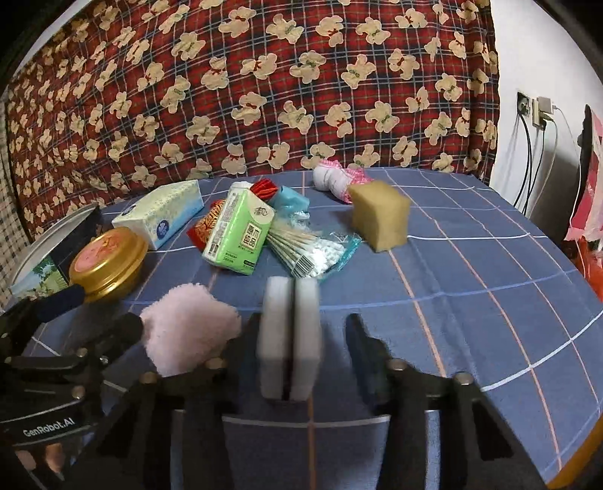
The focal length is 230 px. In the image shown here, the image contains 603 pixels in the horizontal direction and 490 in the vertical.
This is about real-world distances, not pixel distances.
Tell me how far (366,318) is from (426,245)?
0.13 metres

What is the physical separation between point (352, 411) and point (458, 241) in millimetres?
241

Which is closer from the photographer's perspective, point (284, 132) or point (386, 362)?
point (386, 362)

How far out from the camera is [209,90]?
35.0 cm

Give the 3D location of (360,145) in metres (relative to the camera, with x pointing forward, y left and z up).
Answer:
(0.462, -0.125, 0.254)

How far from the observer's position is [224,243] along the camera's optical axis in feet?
0.60

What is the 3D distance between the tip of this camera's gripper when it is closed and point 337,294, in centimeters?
7.0

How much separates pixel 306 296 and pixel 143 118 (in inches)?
21.72

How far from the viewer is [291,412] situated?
116 mm

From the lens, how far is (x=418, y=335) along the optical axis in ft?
0.50

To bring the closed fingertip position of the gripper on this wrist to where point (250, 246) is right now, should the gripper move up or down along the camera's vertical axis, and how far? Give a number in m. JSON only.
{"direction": "up", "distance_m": 0.048}

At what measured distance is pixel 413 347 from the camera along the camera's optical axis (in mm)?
146

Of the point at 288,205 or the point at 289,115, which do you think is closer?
the point at 288,205

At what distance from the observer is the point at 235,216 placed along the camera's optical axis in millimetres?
185

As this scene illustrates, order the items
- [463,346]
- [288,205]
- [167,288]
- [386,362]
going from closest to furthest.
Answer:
[386,362], [463,346], [167,288], [288,205]

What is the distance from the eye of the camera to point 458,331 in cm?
14.8

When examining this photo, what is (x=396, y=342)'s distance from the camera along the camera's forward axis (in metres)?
0.15

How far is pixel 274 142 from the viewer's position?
454 millimetres

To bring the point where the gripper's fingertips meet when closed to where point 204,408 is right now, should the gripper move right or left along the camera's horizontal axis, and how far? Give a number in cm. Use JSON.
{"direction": "left", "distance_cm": 3.1}

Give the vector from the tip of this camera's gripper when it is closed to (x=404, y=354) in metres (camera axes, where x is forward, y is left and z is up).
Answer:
(0.013, -0.069, -0.029)

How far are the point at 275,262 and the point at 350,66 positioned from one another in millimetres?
436

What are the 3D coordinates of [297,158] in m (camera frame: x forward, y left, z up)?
(0.483, 0.016, 0.225)

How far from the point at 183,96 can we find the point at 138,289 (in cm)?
40.6

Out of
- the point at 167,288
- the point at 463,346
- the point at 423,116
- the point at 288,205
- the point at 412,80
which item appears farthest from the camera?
the point at 423,116

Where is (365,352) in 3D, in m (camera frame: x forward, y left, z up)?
(0.082, -0.023, -0.035)

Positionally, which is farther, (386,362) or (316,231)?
(316,231)

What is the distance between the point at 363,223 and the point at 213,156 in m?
0.39
